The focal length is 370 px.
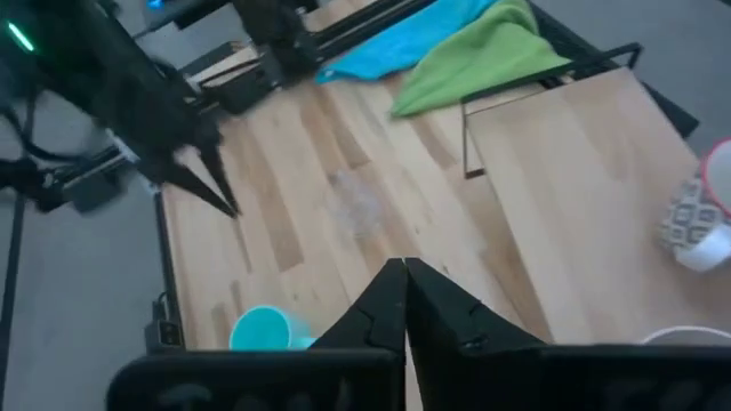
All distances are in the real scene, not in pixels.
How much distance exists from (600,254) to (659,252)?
5.0 cm

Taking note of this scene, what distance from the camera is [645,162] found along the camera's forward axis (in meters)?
0.384

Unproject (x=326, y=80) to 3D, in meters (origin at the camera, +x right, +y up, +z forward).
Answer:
(-0.086, 0.268, 0.776)

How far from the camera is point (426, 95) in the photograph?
2.227 ft

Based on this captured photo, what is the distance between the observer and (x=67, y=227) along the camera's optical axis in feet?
7.018

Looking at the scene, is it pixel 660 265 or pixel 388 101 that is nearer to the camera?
pixel 660 265

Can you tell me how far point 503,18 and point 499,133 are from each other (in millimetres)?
357

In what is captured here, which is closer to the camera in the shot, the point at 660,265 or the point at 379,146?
the point at 660,265

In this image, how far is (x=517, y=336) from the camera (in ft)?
0.202

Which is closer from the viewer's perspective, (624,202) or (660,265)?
(660,265)

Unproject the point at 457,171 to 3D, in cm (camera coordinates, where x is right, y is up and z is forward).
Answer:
(14.7, 5.9, 60.4)

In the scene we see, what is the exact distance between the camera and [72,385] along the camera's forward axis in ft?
5.472

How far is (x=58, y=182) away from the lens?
32.43 inches

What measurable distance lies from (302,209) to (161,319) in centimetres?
28.2

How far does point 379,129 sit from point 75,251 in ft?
7.069

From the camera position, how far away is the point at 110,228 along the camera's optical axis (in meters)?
2.044

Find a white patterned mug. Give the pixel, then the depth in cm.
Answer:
(699, 223), 27.8 cm

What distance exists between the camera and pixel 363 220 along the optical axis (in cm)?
61.0
